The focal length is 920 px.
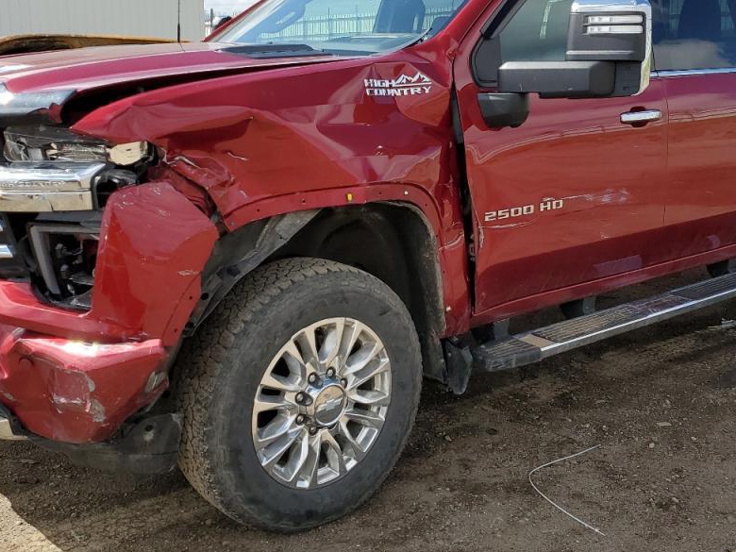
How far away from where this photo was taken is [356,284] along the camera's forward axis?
3.17 m

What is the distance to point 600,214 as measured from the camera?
3943mm

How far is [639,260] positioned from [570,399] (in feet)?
2.46

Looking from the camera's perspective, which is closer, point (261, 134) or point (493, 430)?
point (261, 134)

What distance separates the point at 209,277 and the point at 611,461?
75.2 inches

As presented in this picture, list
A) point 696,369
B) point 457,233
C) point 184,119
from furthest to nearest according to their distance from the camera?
1. point 696,369
2. point 457,233
3. point 184,119

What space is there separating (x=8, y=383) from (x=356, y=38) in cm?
197

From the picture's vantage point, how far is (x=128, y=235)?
2.61m

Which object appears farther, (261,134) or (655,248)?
(655,248)

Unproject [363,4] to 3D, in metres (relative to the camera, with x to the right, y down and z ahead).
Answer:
(-0.02, -1.23, 4.09)

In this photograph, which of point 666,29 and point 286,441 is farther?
point 666,29

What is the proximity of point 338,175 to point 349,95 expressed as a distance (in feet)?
0.91

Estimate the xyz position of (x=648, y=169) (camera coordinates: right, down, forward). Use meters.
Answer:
(1.26, -0.48, 4.07)

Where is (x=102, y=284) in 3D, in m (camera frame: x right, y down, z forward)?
(-0.75, 0.02, 2.65)

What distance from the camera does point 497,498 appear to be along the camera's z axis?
3.51 m

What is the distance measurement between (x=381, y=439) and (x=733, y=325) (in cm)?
317

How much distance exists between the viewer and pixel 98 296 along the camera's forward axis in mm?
2664

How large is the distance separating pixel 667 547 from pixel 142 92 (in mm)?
2300

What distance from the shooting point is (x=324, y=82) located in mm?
3020

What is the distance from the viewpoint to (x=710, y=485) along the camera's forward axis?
3618mm

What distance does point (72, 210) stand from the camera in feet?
8.85

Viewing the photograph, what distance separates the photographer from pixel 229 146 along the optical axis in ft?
9.21

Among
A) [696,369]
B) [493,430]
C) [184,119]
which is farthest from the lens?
[696,369]
